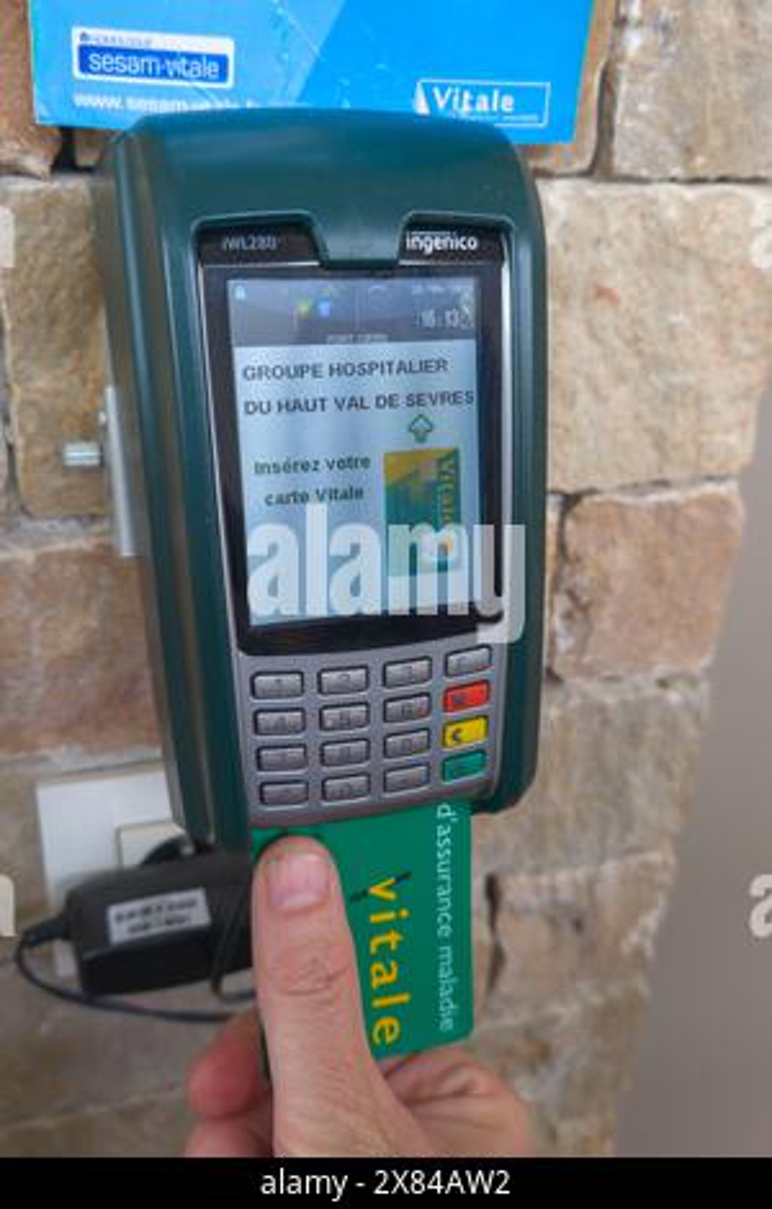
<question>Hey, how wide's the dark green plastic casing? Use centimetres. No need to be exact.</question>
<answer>10</answer>
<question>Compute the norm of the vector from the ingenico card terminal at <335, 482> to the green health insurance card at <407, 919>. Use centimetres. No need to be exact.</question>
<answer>12</answer>
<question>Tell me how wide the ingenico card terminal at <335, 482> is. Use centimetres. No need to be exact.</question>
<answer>10</answer>
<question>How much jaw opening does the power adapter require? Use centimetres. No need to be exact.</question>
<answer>4</answer>
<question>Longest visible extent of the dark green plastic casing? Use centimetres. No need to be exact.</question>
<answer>18</answer>
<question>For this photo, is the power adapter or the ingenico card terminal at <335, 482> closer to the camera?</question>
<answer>ingenico card terminal</answer>
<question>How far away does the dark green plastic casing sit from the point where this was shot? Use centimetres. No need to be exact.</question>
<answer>41</answer>
